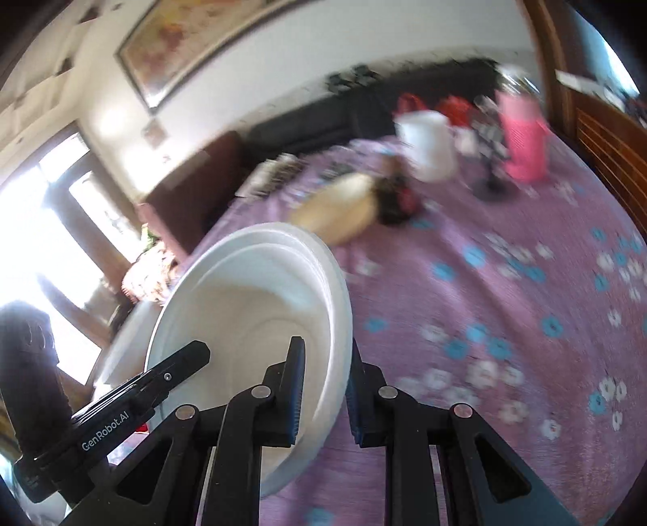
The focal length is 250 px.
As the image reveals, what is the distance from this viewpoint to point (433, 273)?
254 millimetres

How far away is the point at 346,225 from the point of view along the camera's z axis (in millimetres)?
313

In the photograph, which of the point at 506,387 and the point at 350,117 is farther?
the point at 350,117

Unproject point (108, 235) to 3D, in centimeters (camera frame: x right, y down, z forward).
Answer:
(-265.0, -55.2, 225.1)

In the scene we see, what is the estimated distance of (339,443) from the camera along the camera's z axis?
0.586 ft

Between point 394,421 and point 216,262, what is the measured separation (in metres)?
0.147

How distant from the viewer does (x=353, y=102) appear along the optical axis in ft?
3.754

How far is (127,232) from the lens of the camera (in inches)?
98.39

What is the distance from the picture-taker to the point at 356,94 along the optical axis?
1.132m

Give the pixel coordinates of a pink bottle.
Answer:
[522,138]

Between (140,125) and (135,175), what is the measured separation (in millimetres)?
756

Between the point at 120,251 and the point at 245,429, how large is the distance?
11.410 feet

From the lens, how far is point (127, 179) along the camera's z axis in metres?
2.308

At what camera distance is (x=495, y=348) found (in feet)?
0.563

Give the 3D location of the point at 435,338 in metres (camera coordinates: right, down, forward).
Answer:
(0.107, 0.055, 0.207)

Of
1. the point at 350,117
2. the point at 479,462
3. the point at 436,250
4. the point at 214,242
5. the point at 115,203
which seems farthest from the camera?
the point at 115,203

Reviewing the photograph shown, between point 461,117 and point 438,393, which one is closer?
point 438,393

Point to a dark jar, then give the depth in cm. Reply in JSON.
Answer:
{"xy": [392, 202], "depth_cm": 30.6}

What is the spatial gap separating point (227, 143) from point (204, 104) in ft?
1.648

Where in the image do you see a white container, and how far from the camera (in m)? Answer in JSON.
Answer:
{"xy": [429, 146], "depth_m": 0.319}
